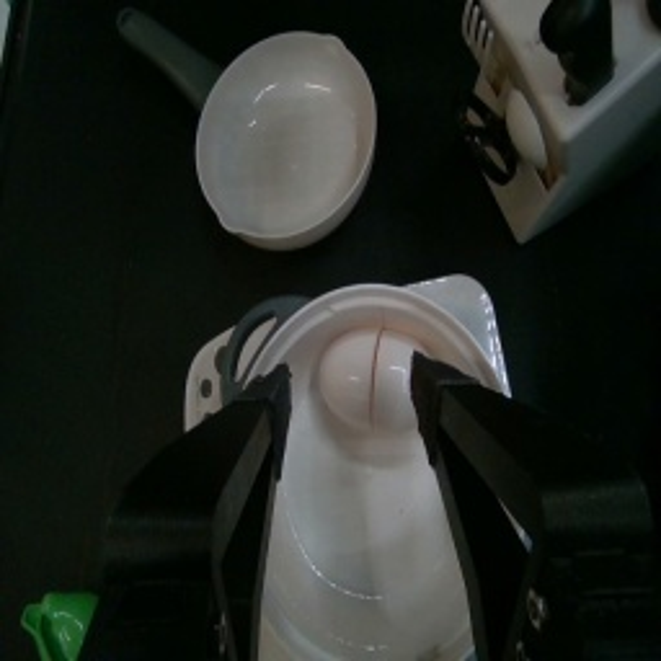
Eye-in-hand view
depth to pixel <453, 68>:
294 mm
est. distance pixel <453, 68> to the egg at <360, 393>:
212 mm
distance from camera to the table at <104, 336>:
258 mm
pixel <349, 326> → the white pot at <349, 556> length:
82 mm
more distant of pixel <566, 355> / the egg at <360, 393>:
Pixel <566, 355>
the white pot at <349, 556> z distance from camera:
192 mm
pixel <362, 138> depth:
265 mm
